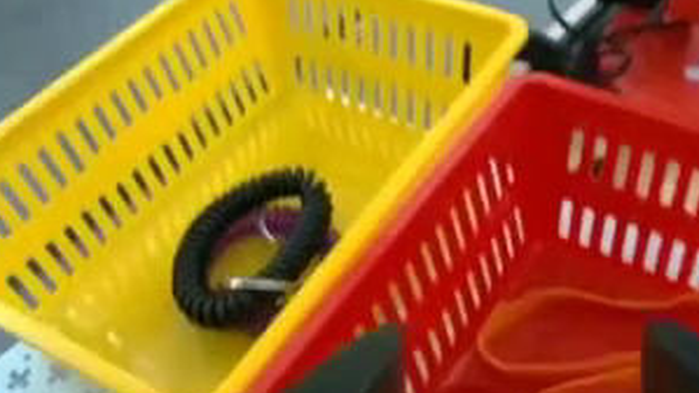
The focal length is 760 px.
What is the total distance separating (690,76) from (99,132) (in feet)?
1.163

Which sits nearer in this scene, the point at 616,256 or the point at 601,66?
the point at 616,256

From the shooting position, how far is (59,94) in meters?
0.231

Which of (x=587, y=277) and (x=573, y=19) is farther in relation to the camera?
(x=573, y=19)

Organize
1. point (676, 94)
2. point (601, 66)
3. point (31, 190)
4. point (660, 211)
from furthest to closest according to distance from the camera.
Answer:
point (601, 66) → point (676, 94) → point (31, 190) → point (660, 211)

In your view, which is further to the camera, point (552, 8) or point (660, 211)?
point (552, 8)

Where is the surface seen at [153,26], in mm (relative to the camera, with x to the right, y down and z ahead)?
(-60, -53, 249)

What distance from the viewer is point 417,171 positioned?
0.189m

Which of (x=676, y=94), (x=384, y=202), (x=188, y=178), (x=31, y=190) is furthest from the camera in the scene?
(x=676, y=94)

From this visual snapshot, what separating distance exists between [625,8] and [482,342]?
1.163 ft

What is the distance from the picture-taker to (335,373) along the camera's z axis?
0.087 meters

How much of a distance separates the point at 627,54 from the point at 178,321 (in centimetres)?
34.9

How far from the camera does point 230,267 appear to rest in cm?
23.6

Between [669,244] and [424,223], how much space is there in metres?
0.076

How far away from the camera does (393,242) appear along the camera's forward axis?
17.6 cm

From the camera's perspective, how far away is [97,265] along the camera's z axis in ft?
0.812

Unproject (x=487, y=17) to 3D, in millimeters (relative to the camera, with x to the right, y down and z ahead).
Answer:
(42, -54, 227)

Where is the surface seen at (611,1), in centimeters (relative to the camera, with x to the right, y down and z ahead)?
(17.6, -13.2, 49.2)

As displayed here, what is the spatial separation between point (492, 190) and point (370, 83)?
0.083 meters

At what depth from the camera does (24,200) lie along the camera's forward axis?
228 mm

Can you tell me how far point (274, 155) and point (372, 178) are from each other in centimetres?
4.0

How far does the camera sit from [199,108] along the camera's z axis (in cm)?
27.0

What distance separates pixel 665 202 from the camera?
0.711ft
